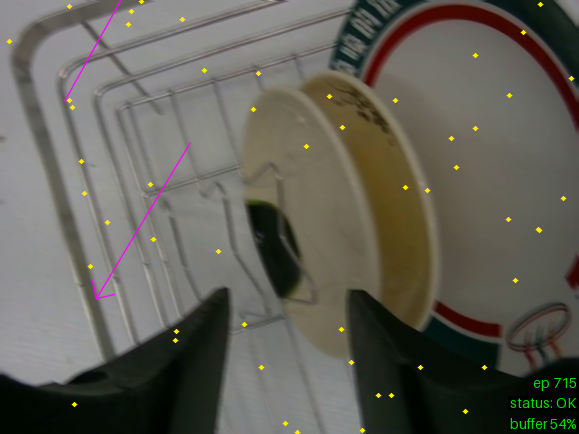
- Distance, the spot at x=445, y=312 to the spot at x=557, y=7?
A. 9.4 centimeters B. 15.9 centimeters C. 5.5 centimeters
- B. 15.9 centimeters
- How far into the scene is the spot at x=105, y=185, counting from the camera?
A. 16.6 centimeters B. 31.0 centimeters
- B. 31.0 centimeters
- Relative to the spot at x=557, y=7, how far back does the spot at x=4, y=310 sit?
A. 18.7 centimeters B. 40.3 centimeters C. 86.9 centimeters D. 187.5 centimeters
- A. 18.7 centimeters
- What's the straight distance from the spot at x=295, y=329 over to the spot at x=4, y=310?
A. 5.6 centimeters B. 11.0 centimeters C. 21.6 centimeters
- C. 21.6 centimeters
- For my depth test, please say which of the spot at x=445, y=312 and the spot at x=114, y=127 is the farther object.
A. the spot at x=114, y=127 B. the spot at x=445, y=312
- A. the spot at x=114, y=127
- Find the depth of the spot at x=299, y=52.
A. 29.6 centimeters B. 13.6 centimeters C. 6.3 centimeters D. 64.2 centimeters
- A. 29.6 centimeters
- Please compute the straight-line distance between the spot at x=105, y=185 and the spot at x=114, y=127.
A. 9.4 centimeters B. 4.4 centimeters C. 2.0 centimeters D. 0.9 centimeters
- B. 4.4 centimeters
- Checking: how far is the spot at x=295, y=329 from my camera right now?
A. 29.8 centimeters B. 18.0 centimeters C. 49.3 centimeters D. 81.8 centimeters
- A. 29.8 centimeters
